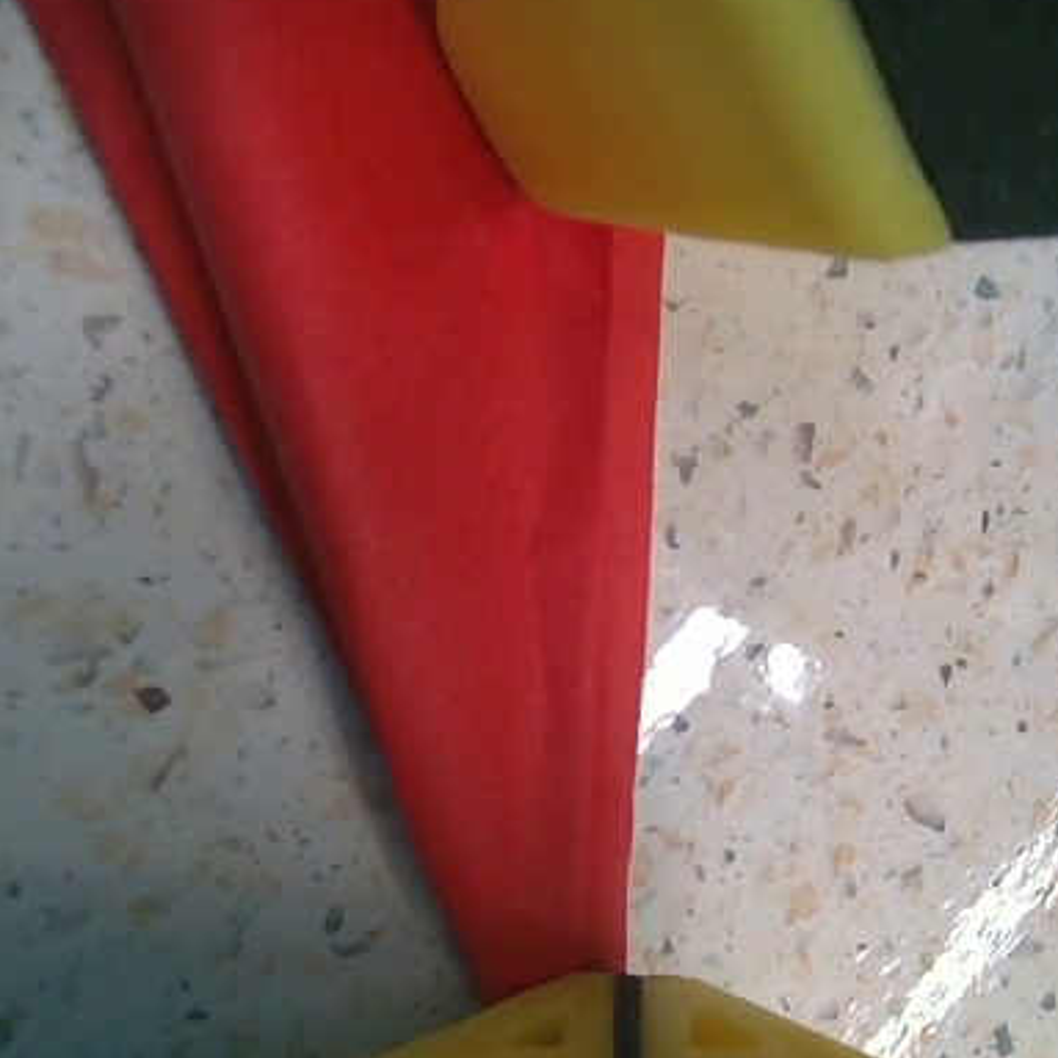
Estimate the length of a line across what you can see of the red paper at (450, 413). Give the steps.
True size ≈ 3.5 cm
Edges: (263, 500), (657, 318)
Size in pixels = √((657 - 263)² + (500 - 318)²) = 434 px
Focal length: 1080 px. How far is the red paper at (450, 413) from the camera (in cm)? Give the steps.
Distance from the camera = focal length × true size / size in pixels = 1080 × 3.5 / 434 = 8.7 cm
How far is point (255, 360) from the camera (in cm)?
7.5
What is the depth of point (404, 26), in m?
0.076
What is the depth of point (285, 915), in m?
0.083
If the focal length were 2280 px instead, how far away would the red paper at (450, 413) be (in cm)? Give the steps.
Distance from the camera = focal length × true size / size in pixels = 2280 × 3.5 / 434 = 18.4 cm
